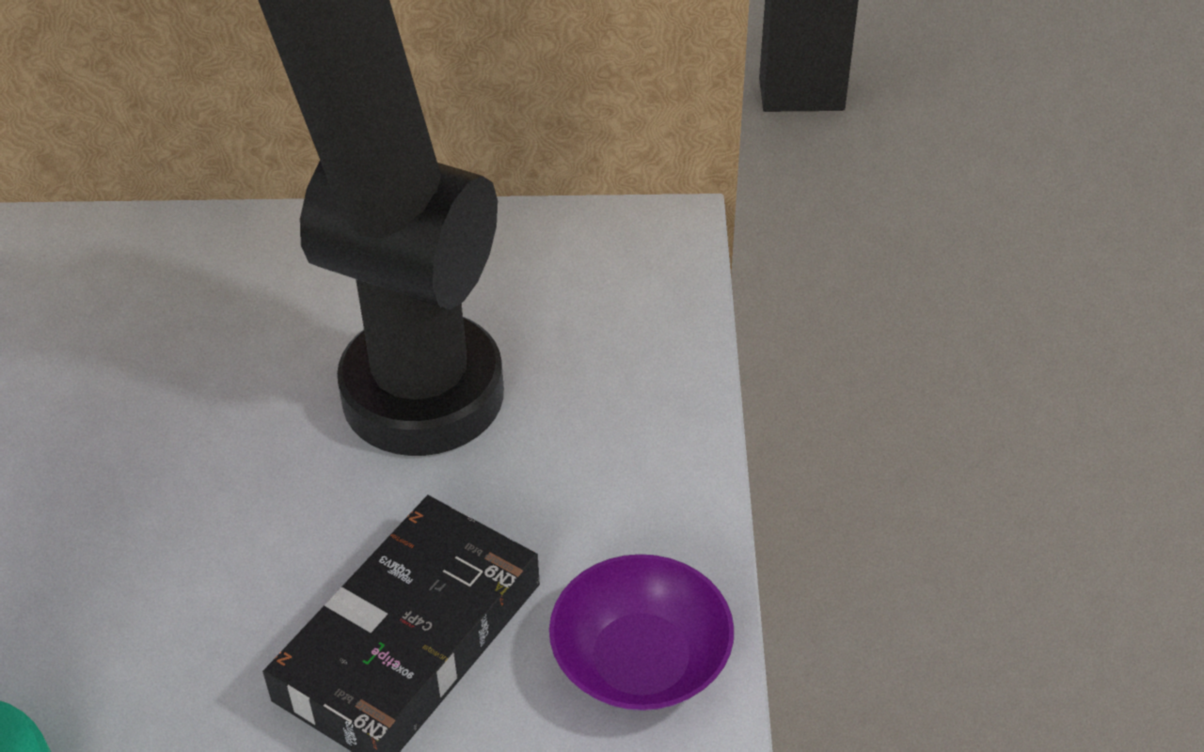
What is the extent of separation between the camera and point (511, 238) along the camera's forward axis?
1268 mm

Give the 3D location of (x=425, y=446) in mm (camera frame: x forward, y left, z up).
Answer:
(1109, 118, -48)

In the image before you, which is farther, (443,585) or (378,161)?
(443,585)

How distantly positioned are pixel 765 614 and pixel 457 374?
807mm

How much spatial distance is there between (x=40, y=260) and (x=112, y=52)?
174 millimetres

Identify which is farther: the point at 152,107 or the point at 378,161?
the point at 152,107

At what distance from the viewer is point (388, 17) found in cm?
87.3

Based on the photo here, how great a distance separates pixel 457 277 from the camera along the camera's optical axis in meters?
1.027

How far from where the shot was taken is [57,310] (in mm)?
1219

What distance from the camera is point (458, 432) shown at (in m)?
1.110

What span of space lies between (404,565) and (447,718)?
0.321ft

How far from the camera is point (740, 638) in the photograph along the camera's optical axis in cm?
101.8

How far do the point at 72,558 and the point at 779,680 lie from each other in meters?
0.904

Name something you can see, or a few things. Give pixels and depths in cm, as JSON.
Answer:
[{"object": "bowl", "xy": [641, 632], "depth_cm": 101.7}]

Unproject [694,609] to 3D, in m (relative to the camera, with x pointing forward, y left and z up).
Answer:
(1.016, -0.057, -0.144)

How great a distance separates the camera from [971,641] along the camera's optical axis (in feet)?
5.895

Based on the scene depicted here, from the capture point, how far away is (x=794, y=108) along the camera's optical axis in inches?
95.19

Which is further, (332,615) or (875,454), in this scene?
(875,454)
